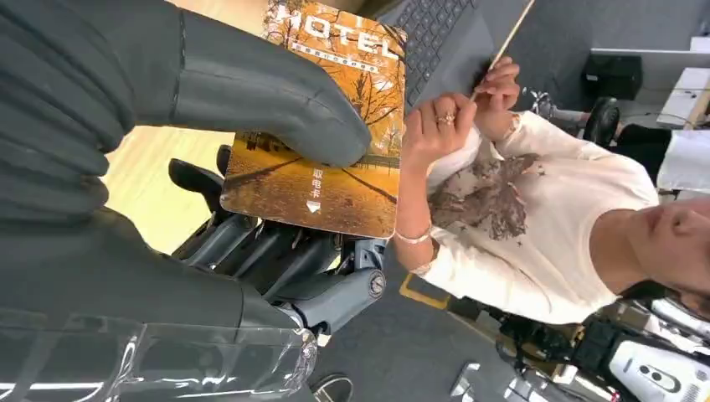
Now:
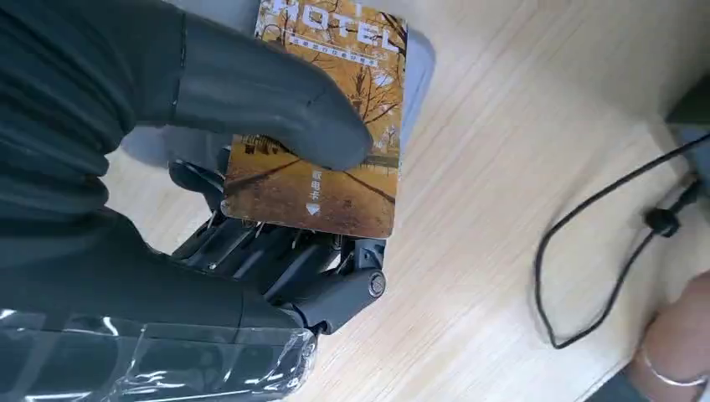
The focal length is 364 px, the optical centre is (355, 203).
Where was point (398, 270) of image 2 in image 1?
[171, 130]
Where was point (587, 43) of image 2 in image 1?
out of view
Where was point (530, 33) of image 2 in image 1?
out of view
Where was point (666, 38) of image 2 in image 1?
out of view
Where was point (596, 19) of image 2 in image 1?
out of view
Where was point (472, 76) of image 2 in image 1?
out of view
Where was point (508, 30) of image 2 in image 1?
out of view
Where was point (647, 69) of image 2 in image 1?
out of view
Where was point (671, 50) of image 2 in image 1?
out of view
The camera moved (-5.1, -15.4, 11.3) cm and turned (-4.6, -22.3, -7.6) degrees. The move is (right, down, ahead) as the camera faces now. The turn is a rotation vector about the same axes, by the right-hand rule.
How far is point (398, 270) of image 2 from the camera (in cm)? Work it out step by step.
Same point in image 1: (171, 130)
Lens distortion: small
With the camera's turn undone = (171, 130) rotated by (4.6, 22.3, 7.6) degrees = (336, 95)
Shift in y = 95 - 270 = -175 px
Pixels from centre = 95 - 203 = -108 px
Depth = (focal length · move down - pixels from centre · move ahead) / shift = (364 · (-15.4) - (-108) · 11.3) / (-175) = (-5605.6 - (-1220.4)) / (-175) = -4385.2 / (-175) = 25.1 cm
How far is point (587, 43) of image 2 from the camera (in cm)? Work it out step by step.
Same point in image 1: out of view, so can't triangulate
Depth by eye ≈ 20.7 cm
